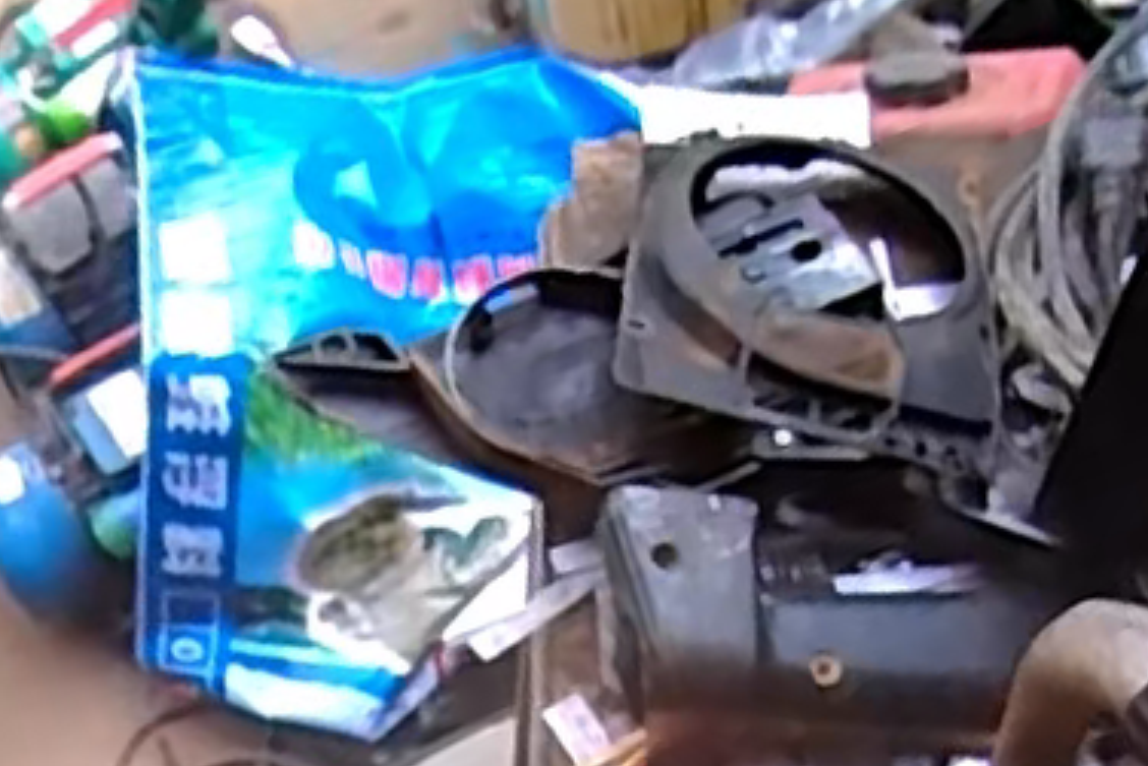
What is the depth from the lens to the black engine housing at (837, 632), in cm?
53.6
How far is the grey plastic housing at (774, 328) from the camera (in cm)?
58.0
